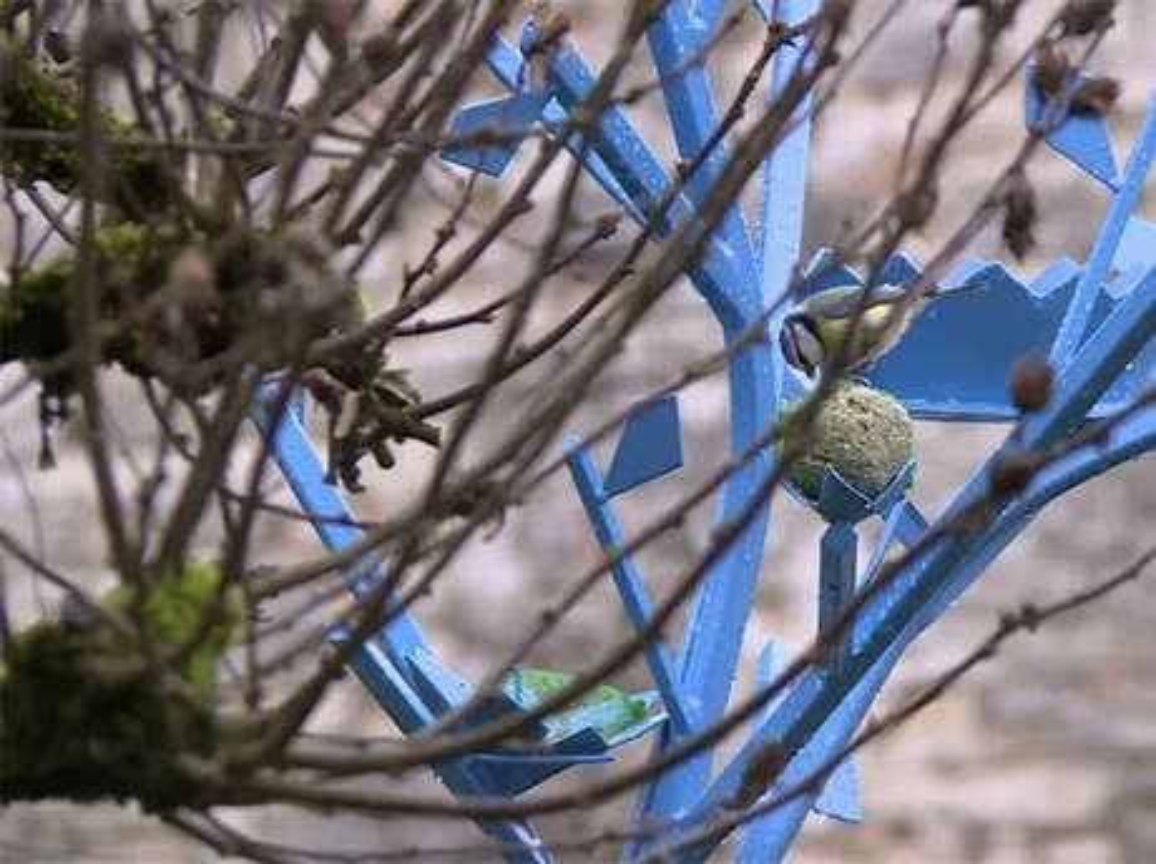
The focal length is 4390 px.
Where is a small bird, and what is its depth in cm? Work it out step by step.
Position in the image: (838, 317)
Endpoints: (780, 345), (981, 285)
Span in pixels = √((981 - 780)² + (345 - 285)²) = 210 px
True span ≈ 11.0 cm
Distance = focal length × true span / span in pixels = 4390 × 11.0 / 210 = 230.0 cm
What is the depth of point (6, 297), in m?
2.121
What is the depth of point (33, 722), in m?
1.922
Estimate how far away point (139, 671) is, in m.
1.871
